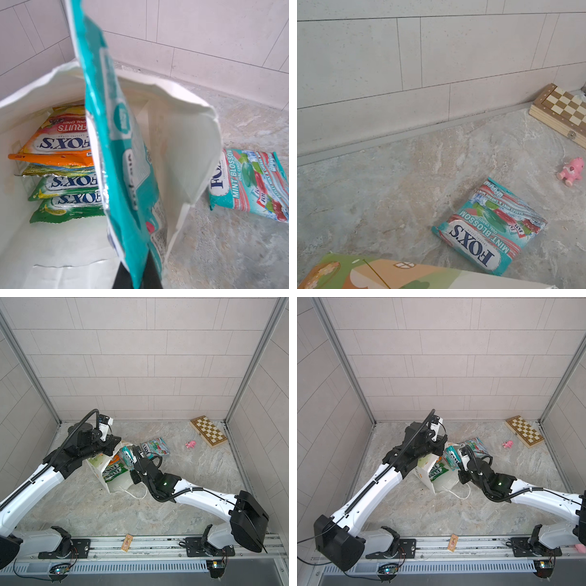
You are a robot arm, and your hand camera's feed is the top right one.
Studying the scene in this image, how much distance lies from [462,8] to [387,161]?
0.28 metres

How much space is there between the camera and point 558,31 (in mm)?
619

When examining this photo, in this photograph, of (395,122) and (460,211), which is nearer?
(460,211)

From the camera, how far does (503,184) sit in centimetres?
51.4

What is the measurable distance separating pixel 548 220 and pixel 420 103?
33.9cm

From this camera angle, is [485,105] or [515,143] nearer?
[515,143]

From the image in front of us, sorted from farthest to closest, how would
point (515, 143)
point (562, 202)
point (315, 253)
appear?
point (515, 143) > point (562, 202) > point (315, 253)

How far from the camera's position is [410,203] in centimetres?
48.1

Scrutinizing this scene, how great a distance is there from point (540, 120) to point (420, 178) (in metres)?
0.33

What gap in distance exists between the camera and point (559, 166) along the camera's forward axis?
1.820 ft

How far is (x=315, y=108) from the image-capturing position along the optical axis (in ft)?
1.71

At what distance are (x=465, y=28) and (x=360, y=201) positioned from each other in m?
0.34

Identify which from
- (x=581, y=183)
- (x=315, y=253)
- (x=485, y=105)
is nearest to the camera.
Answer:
(x=315, y=253)

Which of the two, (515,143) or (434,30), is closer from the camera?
(434,30)

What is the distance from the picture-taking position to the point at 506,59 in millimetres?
612

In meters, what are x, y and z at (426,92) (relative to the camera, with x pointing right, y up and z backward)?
(-0.023, 0.092, -0.586)

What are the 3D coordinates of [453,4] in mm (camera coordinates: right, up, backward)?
(27, 213, -496)

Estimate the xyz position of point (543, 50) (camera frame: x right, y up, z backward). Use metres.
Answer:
(0.241, 0.207, -0.636)

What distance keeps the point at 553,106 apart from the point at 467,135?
0.23 m

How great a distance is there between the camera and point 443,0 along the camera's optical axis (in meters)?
0.48

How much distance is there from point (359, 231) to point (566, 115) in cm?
50.0

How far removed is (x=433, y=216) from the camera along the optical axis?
1.530 ft

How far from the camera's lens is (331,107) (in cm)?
53.1
